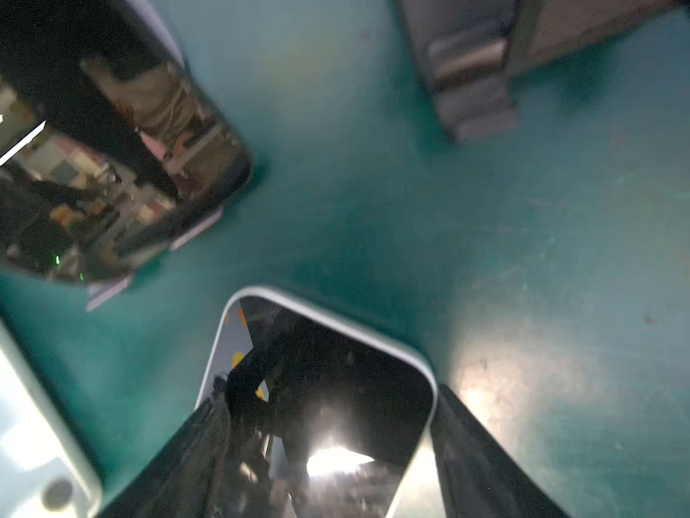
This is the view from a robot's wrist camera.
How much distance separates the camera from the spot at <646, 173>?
About 8.6 cm
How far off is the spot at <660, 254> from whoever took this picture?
About 9.0 cm
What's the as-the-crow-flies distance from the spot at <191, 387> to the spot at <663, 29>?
About 17.5 cm
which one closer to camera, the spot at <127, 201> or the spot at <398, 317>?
The spot at <127, 201>
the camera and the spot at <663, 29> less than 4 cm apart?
No
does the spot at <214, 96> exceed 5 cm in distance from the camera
Yes
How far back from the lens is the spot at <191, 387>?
About 10.6 cm
